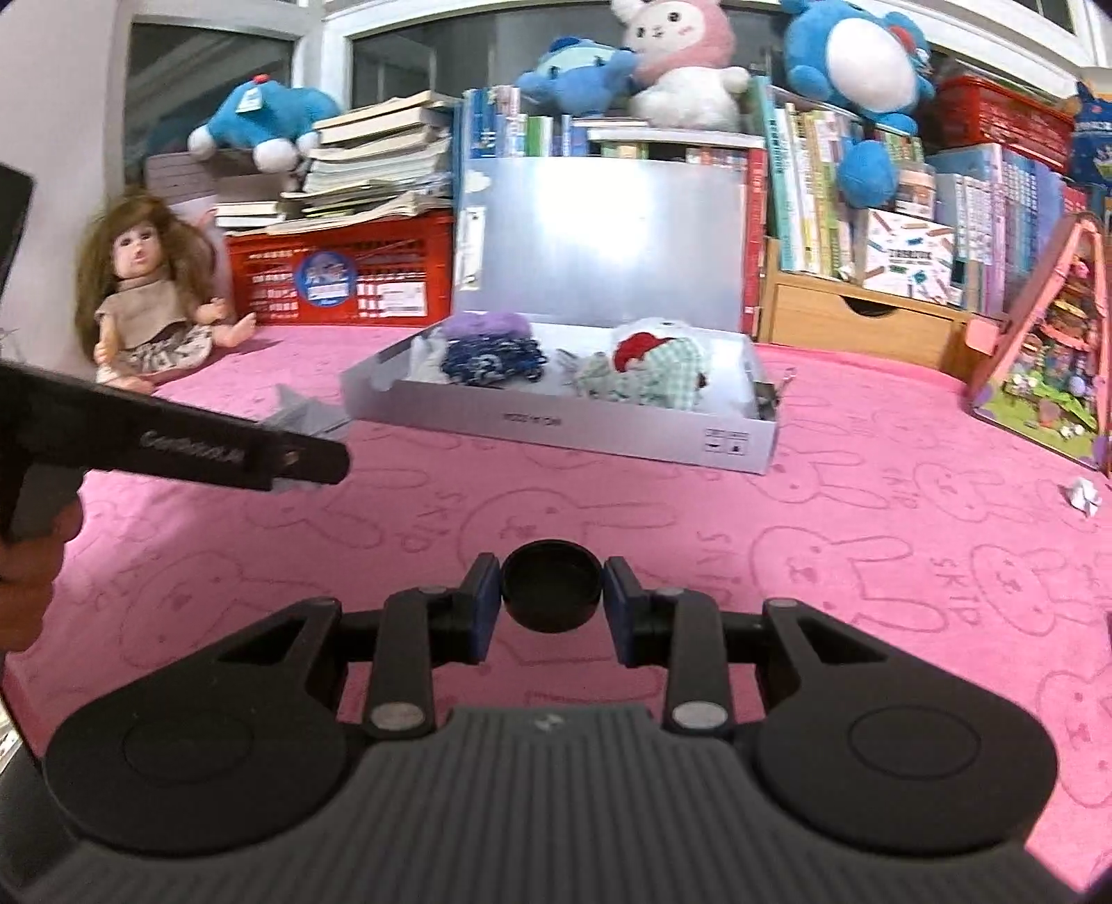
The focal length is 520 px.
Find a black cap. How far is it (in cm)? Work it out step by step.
Position in the image: (552, 584)
Opposite edges: (552, 539), (552, 633)
Apparent size = 633 − 539 = 94 px
Real size ≈ 2.6 cm
Distance from the camera = focal length × real size ÷ apparent size = 520 × 2.6 ÷ 94 = 14.4 cm
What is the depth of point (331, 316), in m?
0.64
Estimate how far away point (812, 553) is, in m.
0.23
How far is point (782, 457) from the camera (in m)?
0.32
